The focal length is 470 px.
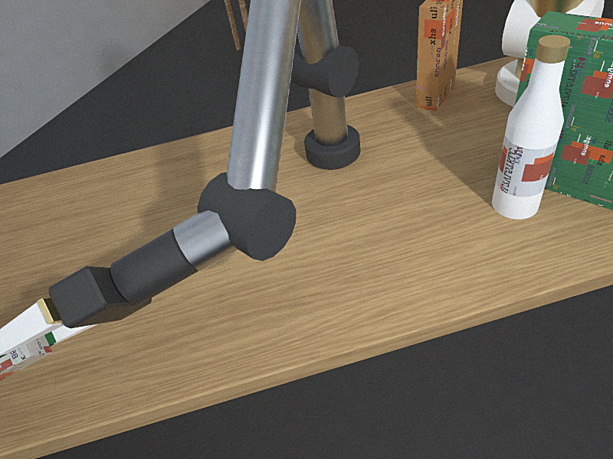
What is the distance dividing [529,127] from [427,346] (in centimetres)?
83.1

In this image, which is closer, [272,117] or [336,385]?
[272,117]

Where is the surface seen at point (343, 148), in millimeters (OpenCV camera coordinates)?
(58, -128, 741)

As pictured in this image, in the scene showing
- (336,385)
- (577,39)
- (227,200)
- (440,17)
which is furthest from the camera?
(336,385)

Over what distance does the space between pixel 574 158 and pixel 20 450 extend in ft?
2.414

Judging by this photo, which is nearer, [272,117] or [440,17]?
[272,117]

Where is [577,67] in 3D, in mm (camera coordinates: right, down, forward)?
(310, -186, 542)

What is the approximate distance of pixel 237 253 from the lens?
2.163ft

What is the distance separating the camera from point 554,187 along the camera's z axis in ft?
2.157

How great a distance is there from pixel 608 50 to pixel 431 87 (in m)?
0.327

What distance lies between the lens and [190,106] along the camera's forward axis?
2.326 meters

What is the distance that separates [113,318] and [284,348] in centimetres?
18.9

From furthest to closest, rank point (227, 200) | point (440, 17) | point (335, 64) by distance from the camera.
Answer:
point (440, 17) → point (335, 64) → point (227, 200)

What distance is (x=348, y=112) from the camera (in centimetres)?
87.7

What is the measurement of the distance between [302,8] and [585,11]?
42.5 cm

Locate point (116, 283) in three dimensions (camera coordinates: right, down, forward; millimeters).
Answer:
(-185, 53, 461)

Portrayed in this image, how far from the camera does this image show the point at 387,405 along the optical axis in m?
1.154

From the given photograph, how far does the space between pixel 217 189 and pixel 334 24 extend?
307 millimetres

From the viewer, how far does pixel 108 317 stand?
48.1 centimetres

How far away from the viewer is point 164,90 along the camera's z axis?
2.484 metres

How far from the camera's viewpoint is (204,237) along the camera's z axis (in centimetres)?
46.1

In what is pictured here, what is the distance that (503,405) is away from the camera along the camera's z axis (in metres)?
1.117

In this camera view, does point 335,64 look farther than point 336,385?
No
